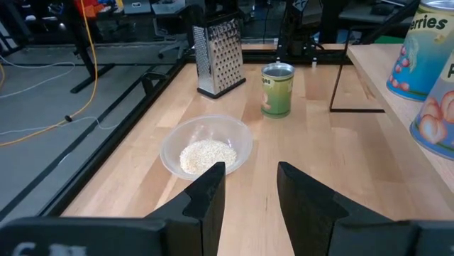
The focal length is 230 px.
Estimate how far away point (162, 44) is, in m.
3.543
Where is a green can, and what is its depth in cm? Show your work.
Location: (278, 72)
Endpoints: (277, 117), (278, 63)
Size in the image = sqrt((278 - 277)**2 + (117 - 63)**2) = 54 px
Actual size ~ 11.7 cm
Distance from the camera = focal length * actual size / size in the image = 230 * 11.7 / 54 = 49.8 cm
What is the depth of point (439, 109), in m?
0.194
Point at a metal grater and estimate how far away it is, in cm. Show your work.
Location: (216, 38)
Endpoints: (214, 25), (222, 95)
Size in the image = sqrt((222 - 214)**2 + (95 - 25)**2) = 70 px
Actual size ~ 17.0 cm
Distance from the camera = focal length * actual size / size in the image = 230 * 17.0 / 70 = 55.9 cm
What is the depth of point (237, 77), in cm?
62.8
